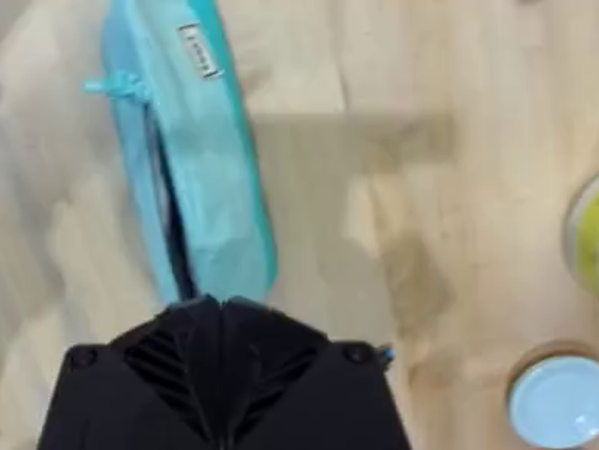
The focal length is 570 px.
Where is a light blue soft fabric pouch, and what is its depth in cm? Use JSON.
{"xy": [169, 86], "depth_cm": 31.0}
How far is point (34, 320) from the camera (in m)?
0.449
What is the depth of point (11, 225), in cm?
42.7
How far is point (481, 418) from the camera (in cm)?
45.4
